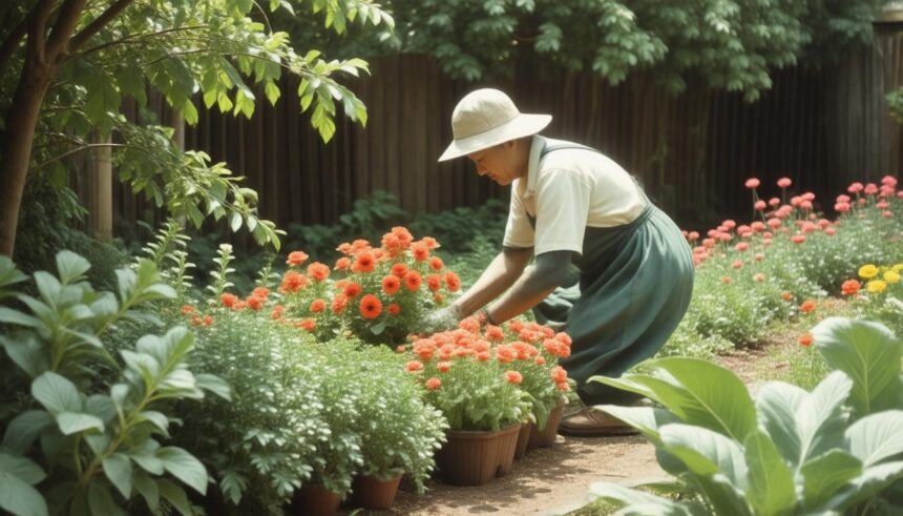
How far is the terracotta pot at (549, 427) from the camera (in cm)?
541.8
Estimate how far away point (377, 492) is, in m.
4.352
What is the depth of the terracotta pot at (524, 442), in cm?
519.9
